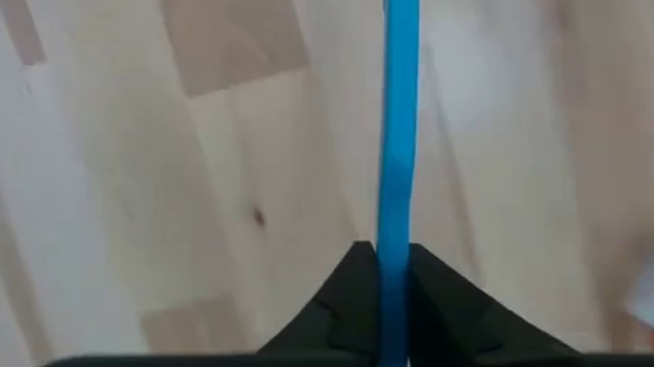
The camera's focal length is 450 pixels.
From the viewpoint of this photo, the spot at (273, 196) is 18.3cm away.
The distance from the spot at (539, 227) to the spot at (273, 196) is 10.9cm.
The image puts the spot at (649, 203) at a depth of 17.7cm.
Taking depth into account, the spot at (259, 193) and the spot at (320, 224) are 2.8cm apart.
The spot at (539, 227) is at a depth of 18.0cm.
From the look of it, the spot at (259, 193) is 18.3cm from the camera.
